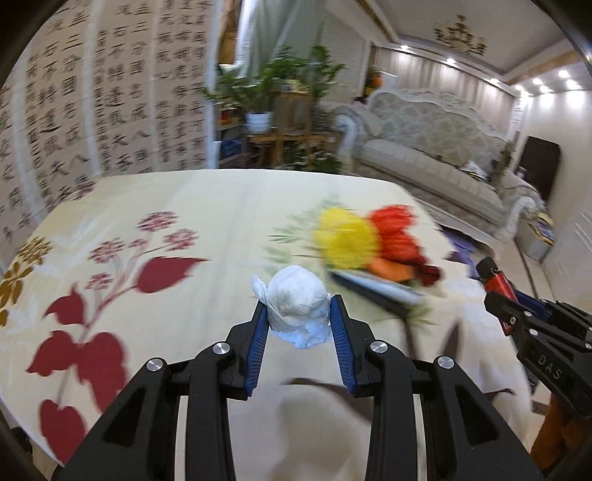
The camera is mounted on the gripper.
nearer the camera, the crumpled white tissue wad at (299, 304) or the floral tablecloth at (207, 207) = The crumpled white tissue wad.
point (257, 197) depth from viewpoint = 35 cm.
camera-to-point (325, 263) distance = 25 cm.
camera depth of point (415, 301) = 19 cm.
